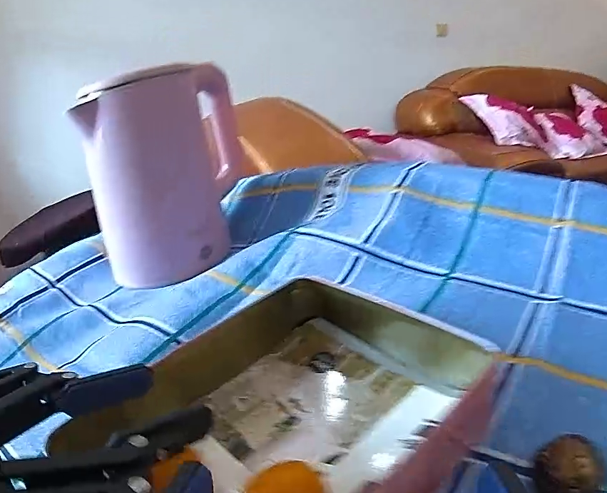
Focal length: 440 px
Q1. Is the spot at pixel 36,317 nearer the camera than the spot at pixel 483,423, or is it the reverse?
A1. The spot at pixel 483,423

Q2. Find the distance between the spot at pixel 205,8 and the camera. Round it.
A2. ~198cm

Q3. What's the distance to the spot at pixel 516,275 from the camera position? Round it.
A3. ~32cm

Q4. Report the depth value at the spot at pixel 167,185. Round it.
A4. ~41cm

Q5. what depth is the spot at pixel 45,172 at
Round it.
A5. ~194cm

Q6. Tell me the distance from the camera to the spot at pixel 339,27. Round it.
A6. ~225cm

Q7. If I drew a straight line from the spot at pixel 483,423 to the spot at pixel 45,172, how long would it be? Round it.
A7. ~229cm

